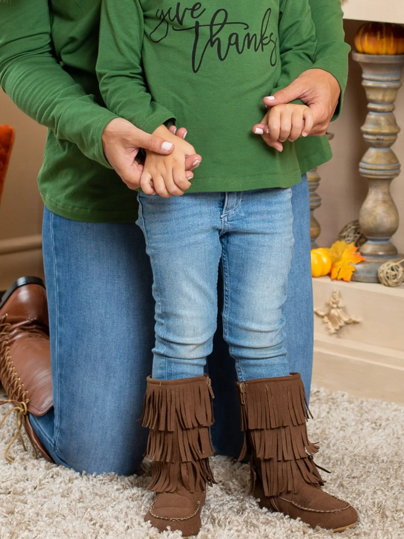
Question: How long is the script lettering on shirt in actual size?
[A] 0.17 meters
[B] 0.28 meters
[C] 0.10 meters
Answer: A

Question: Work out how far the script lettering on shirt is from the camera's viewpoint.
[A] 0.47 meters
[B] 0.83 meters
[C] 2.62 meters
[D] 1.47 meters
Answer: D

